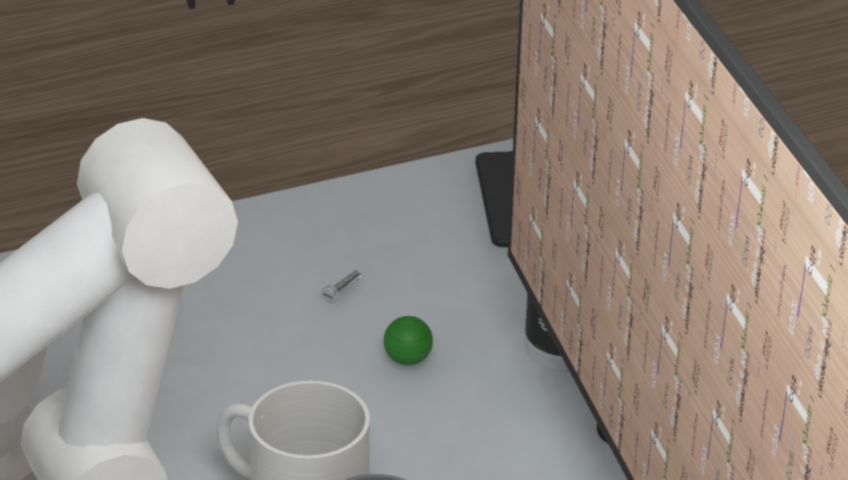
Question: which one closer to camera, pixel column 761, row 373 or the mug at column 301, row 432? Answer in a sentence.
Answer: Pretty sure it's pixel column 761, row 373.

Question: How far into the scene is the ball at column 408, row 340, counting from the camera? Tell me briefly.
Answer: Estimated at 5.5 feet.

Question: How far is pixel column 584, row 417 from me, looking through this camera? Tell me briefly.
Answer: Roughly 5.5 feet from the viewpoint.

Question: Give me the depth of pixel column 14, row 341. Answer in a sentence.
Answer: It's 4.2 feet away.

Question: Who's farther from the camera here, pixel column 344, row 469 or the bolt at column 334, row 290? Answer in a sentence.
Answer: My answer is the bolt at column 334, row 290.

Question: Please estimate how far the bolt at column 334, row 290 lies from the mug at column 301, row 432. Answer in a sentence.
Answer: I'd say 0.8 feet.

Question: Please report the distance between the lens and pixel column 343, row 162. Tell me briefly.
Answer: 11.3 feet from the camera.

